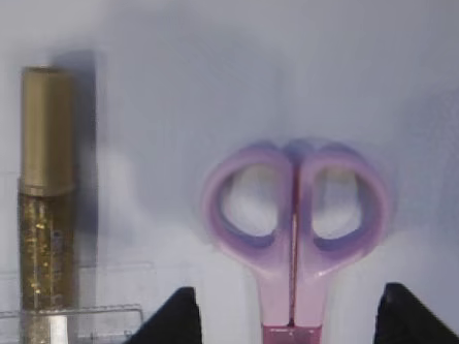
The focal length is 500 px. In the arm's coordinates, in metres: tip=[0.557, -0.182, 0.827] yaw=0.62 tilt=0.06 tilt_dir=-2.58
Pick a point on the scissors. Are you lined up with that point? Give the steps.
Scissors: pixel (292, 261)
Going straight down, the gripper lands at: (290, 236)
Gap right in the image ≈ 0.000 m
Gap up in the image ≈ -0.009 m
Image right, in the arm's axes = (cos(yaw), sin(yaw)) = (cos(0.62), sin(0.62)) = (0.814, 0.581)
Image up, in the arm's axes = (-sin(yaw), cos(yaw)) = (-0.581, 0.814)
Move = gap right · image right + gap up · image up = 0.000 · (0.814, 0.581) + (-0.009) · (-0.581, 0.814) = (0.005, -0.007) m
Goal = tip + move = (0.557, -0.182) + (0.005, -0.007) = (0.562, -0.189) m
Length of the move = √(0.005² + (-0.007)²) = 0.009 m
Lined up (within 0.02 m)? 0.009 < 0.02, so yes
